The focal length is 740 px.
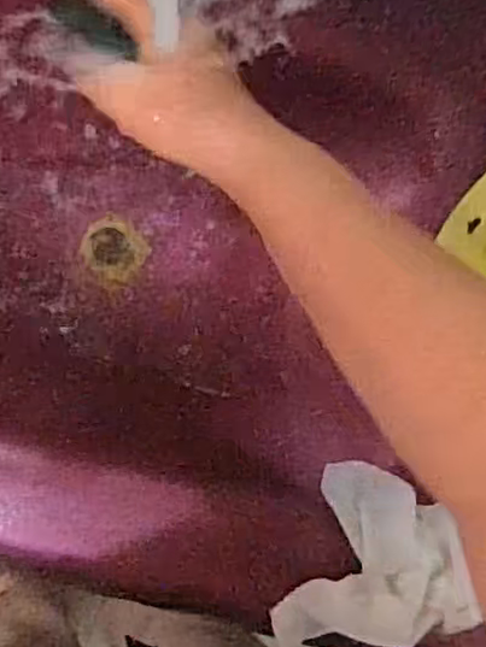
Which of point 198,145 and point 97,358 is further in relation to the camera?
point 97,358

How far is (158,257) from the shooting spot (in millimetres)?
627

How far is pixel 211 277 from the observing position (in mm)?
632

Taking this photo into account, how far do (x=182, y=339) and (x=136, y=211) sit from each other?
0.116 meters

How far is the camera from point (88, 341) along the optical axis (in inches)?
23.37

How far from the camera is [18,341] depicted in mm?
579

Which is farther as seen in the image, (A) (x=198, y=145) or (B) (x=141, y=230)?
(B) (x=141, y=230)

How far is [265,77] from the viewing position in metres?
0.575

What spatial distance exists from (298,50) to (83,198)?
0.204 meters

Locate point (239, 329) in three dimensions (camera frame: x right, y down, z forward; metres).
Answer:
(-0.005, 0.005, 0.621)

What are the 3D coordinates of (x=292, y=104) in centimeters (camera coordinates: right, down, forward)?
(3.5, -16.9, 58.8)

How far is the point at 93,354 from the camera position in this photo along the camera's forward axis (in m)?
0.593

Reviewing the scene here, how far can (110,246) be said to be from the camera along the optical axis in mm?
618

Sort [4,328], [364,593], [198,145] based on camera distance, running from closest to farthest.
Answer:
[198,145] → [364,593] → [4,328]

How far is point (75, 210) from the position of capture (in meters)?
0.611

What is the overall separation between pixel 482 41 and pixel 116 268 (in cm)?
33.2

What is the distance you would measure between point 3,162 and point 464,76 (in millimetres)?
369

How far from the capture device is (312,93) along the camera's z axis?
0.588m

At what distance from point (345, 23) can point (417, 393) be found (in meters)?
0.340

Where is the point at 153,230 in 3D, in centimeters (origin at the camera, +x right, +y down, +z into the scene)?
(-7.8, -7.9, 63.0)

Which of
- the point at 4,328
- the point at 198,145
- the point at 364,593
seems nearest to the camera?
the point at 198,145

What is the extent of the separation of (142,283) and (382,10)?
0.908 feet
